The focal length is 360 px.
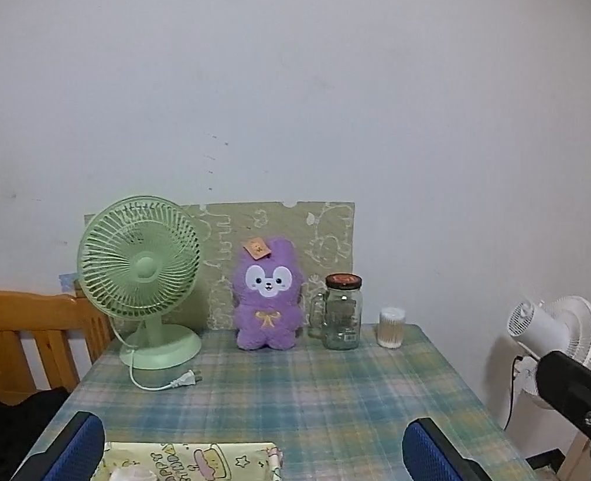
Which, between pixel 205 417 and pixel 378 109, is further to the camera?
pixel 378 109

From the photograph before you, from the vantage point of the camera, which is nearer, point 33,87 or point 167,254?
point 167,254

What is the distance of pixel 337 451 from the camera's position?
407mm

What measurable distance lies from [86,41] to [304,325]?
0.833m

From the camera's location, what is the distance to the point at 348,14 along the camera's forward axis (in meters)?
0.691

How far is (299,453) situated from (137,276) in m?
0.357

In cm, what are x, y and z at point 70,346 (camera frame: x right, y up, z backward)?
(-55.5, -24.4, -73.7)

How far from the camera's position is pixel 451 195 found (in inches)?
30.82

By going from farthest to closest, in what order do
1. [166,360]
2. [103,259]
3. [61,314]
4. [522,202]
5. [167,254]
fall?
[522,202] > [61,314] > [166,360] > [167,254] > [103,259]

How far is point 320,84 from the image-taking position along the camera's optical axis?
71.4cm

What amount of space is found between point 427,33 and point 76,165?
0.847 m

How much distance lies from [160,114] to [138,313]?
1.351 ft

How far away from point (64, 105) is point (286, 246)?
598mm

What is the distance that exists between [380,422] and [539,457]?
118.5 centimetres

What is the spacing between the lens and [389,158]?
755 mm

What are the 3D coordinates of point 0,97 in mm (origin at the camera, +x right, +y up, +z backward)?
(-692, 405, -619)

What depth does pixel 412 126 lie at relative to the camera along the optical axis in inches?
29.48

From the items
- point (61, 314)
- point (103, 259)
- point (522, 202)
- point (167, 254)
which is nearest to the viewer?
point (103, 259)

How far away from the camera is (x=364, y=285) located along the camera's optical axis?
2.616ft

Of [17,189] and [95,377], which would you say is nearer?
[95,377]

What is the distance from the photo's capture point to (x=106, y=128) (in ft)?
2.220

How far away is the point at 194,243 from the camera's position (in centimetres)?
58.6

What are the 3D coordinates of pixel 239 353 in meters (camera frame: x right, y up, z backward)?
(-0.109, -0.219, -0.673)
